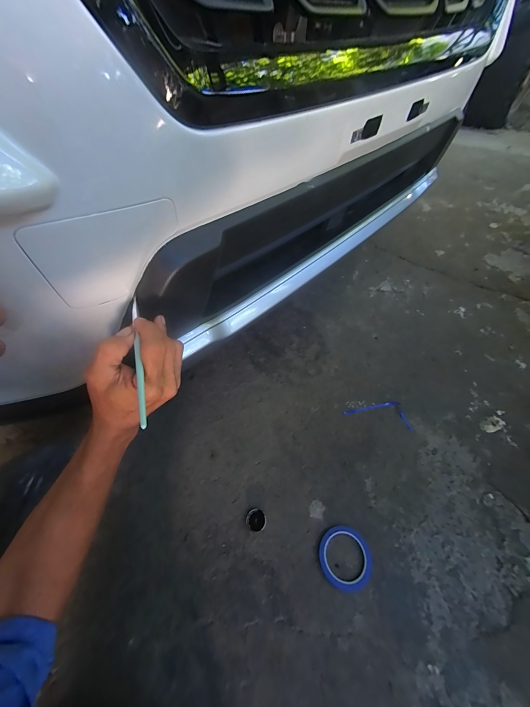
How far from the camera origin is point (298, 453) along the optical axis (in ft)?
2.101

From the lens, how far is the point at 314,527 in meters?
0.544

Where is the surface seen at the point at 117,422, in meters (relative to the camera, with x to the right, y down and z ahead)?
(-0.152, 0.071, 0.264)

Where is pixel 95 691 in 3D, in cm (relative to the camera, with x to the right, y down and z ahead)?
(-27.5, 54.8, 41.6)

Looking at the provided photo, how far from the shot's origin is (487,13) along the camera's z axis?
1.589ft

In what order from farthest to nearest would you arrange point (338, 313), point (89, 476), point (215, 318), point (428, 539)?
point (338, 313) → point (428, 539) → point (215, 318) → point (89, 476)

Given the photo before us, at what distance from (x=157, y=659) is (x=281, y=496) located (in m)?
0.329

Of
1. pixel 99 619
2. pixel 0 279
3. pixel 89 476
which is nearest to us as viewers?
pixel 0 279

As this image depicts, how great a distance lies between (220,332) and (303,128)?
0.276 m

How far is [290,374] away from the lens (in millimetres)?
771

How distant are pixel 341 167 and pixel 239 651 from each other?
810 millimetres

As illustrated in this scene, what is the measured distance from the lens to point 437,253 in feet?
3.769

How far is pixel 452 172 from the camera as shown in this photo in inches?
64.92

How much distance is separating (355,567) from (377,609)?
66 millimetres

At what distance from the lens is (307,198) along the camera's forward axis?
0.364 m

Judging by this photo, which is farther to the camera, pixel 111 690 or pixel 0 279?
pixel 111 690

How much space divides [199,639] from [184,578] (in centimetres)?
9.0

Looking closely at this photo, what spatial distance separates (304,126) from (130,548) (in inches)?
29.81

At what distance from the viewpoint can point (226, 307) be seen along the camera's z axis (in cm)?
42.9

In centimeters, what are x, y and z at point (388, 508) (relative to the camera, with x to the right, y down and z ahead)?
(27.1, 34.2, 56.6)

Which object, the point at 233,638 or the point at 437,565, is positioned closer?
the point at 233,638

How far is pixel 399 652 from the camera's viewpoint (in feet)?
1.414

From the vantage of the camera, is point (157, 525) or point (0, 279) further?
point (157, 525)
